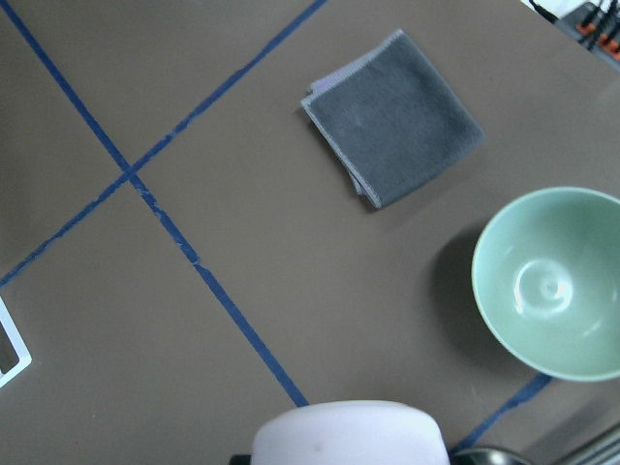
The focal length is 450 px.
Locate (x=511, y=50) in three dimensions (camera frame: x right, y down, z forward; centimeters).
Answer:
(18.7, -16.8, 41.8)

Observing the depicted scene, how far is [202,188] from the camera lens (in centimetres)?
44.7

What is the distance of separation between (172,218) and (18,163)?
0.677ft

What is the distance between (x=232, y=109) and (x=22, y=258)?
0.881 ft

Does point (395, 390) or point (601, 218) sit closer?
point (601, 218)

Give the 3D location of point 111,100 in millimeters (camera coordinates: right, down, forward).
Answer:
(-220, -144, 494)

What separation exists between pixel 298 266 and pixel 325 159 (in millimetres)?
106

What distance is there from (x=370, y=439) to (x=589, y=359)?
0.908 feet

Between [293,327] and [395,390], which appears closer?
[395,390]

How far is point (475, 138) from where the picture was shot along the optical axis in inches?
15.33

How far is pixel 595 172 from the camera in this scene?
0.379 metres

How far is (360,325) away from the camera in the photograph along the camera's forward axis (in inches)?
15.27

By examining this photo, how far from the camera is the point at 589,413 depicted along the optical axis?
1.112 feet

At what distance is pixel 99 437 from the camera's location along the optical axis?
0.408 metres

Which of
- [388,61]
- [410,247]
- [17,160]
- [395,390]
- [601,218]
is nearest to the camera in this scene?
[601,218]

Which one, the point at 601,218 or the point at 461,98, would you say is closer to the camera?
the point at 601,218

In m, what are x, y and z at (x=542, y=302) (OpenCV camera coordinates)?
(0.181, 0.056, 0.350)

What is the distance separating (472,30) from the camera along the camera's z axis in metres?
0.430

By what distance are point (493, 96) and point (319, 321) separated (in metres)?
0.259

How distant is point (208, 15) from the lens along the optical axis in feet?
1.626

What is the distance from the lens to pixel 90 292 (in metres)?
0.444

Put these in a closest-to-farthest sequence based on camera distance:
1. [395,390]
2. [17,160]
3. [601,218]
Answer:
[601,218] → [395,390] → [17,160]

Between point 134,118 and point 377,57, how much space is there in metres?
0.264
